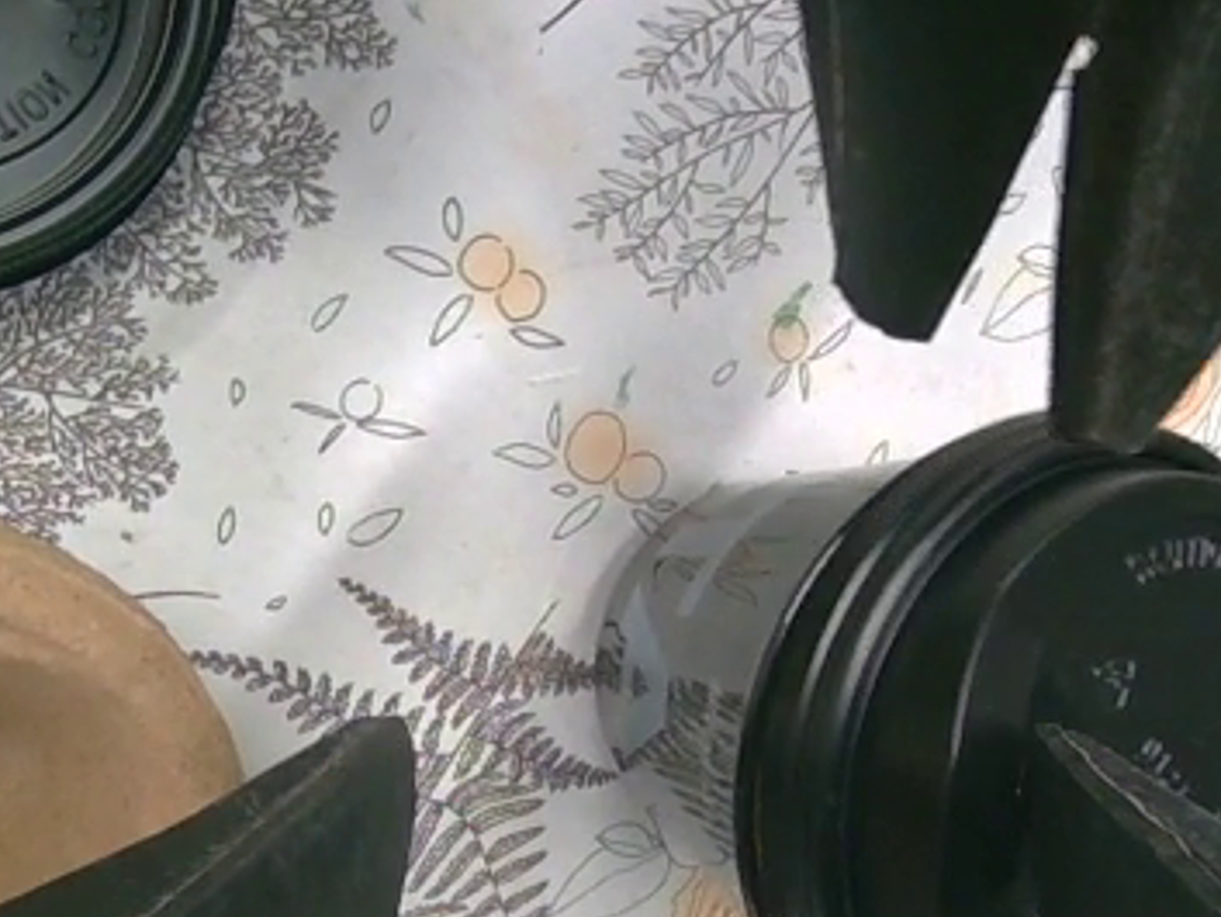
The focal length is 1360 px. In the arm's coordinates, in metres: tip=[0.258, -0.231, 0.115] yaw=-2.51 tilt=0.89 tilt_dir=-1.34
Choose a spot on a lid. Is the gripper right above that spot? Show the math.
Lid: at (1029, 583)
Going straight down, the gripper lands at: (479, 652)
Error right in the picture ≈ 0.031 m
Error up in the picture ≈ 0.019 m
Picture right, in the arm's axes = (cos(yaw), sin(yaw)) = (cos(-2.51), sin(-2.51)) = (-0.807, -0.590)
Picture up, in the arm's axes = (-sin(yaw), cos(yaw)) = (0.590, -0.807)
Move = error right · picture right + error up · picture up = 0.031 · (-0.807, -0.590) + 0.019 · (0.590, -0.807) = (-0.014, -0.034) m
Target = tip + move = (0.258, -0.231) + (-0.014, -0.034) = (0.244, -0.265) m
Distance to move = √((-0.014)² + (-0.034)²) = 0.037 m
Lined up (within 0.02 m)? 0.037 ≥ 0.02, so no
